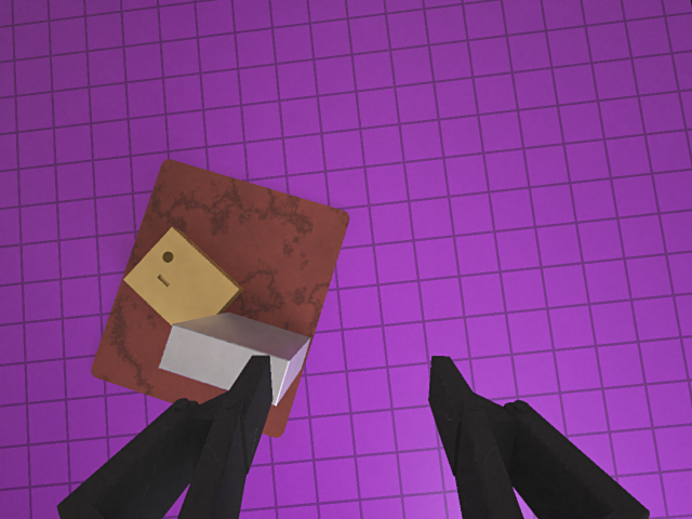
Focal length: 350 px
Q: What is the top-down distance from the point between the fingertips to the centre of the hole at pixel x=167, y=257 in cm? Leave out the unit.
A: 20.9
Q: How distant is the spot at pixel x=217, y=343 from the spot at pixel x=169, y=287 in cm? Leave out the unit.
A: 14.5
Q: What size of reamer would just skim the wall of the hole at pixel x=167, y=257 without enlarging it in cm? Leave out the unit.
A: 1.2
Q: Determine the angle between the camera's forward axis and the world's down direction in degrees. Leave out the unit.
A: 5
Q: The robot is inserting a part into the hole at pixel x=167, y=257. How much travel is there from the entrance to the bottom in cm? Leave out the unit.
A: 1.3
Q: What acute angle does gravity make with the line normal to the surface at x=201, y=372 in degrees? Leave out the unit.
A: 0
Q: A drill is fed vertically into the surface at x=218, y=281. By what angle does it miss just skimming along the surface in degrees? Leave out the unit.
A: 89
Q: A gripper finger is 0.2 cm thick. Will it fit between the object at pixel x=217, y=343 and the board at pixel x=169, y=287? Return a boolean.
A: True
